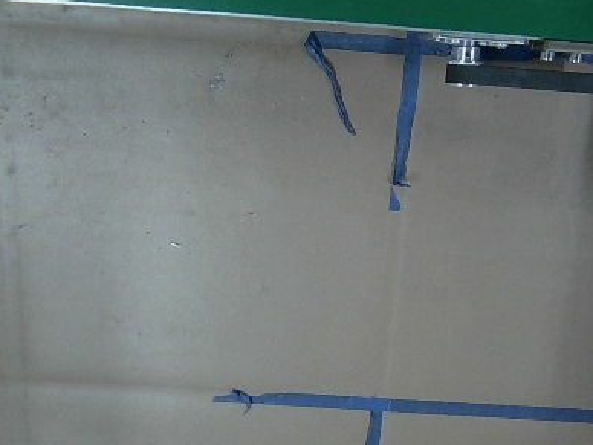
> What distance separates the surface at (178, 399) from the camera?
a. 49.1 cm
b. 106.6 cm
a.
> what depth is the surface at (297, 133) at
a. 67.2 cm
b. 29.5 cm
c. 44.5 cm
c.
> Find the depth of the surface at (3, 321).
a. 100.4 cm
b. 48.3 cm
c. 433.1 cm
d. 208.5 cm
b.
